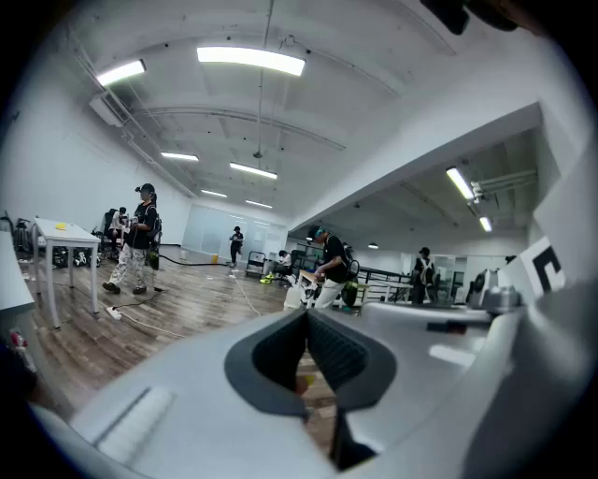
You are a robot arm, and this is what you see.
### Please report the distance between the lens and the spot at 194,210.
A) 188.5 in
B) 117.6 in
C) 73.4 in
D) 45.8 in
A

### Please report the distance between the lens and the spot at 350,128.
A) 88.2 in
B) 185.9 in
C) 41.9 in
A

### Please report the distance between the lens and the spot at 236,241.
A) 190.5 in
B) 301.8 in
A

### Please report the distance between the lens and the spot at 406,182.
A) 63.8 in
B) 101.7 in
B

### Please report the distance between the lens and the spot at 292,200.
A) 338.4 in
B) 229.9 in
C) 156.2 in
B

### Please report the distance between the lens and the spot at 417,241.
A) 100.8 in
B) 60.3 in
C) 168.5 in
C

